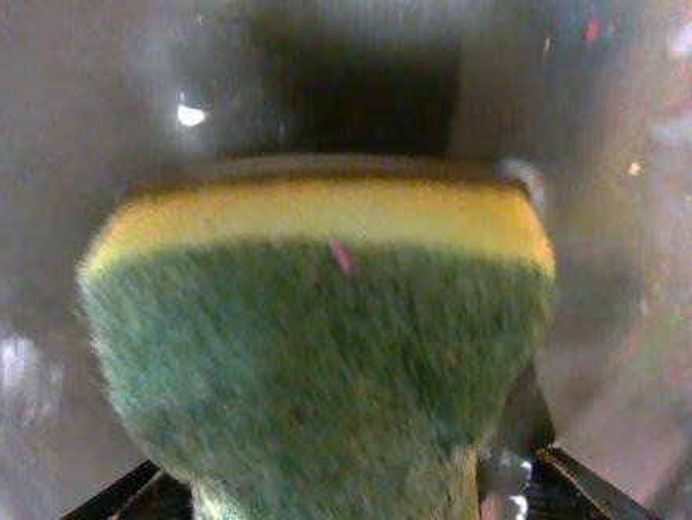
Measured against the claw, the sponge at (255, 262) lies left.
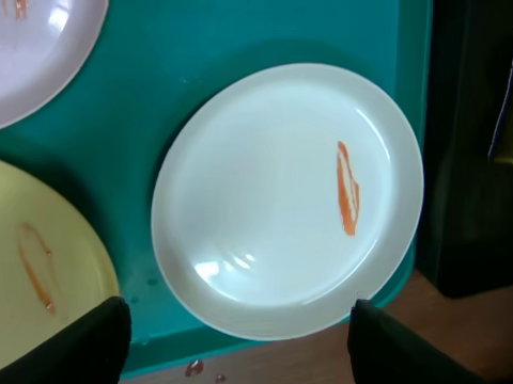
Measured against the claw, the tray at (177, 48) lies left.
